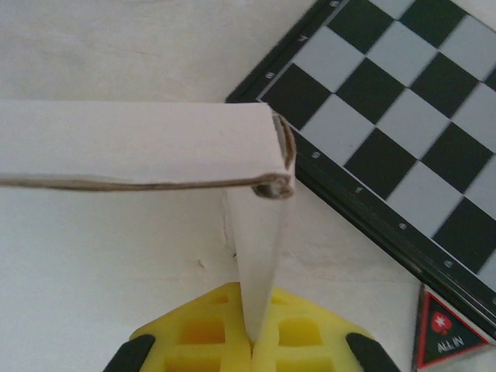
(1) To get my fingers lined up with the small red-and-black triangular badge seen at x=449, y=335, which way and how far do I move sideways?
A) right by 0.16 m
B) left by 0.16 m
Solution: A
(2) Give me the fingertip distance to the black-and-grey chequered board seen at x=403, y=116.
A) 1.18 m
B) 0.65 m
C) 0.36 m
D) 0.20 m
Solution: D
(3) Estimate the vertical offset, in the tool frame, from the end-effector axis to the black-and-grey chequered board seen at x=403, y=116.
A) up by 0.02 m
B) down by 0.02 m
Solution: A
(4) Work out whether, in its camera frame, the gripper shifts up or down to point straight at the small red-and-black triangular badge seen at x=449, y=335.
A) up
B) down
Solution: B
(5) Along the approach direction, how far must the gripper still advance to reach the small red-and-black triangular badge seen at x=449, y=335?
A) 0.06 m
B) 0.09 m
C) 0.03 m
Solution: B
